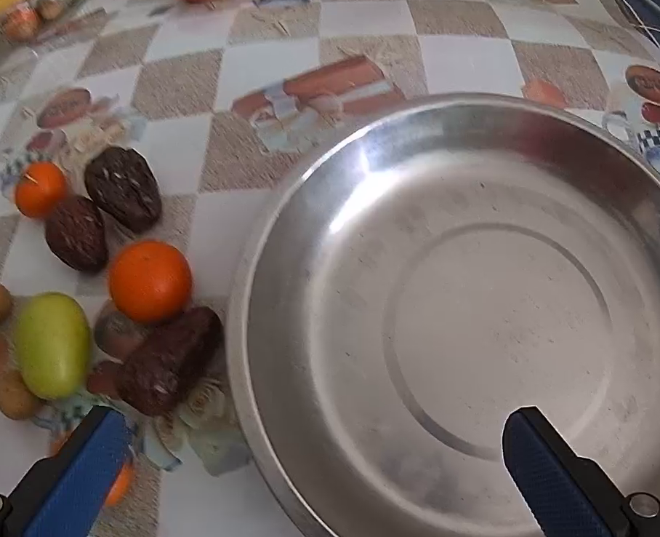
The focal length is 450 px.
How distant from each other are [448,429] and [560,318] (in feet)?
0.249

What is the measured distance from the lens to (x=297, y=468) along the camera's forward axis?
0.147m

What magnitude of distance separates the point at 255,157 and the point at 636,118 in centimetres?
25.1

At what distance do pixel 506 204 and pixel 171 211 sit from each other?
0.181 metres

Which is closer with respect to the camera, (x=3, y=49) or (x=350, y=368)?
(x=350, y=368)

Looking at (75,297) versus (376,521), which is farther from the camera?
(75,297)

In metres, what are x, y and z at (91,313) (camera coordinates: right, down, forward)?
(-0.126, 0.023, 0.211)

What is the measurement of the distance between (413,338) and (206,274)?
0.344 feet

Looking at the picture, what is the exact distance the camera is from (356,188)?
21.6 cm

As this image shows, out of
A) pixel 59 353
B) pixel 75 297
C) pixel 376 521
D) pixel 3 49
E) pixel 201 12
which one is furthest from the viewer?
pixel 3 49

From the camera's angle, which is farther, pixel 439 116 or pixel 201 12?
pixel 201 12

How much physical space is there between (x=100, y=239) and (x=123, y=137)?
8.8 cm

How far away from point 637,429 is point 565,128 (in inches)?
6.10

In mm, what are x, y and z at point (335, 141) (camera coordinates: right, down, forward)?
(3, -60, 204)

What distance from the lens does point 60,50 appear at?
1.073 ft

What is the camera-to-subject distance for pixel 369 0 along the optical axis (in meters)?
0.306

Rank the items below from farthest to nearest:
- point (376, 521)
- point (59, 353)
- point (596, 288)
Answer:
point (596, 288)
point (59, 353)
point (376, 521)

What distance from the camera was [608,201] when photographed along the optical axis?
20.6cm

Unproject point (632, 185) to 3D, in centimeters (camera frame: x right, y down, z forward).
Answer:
(16.0, -4.5, 19.4)

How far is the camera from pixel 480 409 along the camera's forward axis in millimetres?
177

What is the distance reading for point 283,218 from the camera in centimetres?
19.1

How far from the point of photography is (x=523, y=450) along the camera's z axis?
95mm

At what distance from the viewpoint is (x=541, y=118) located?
208 millimetres
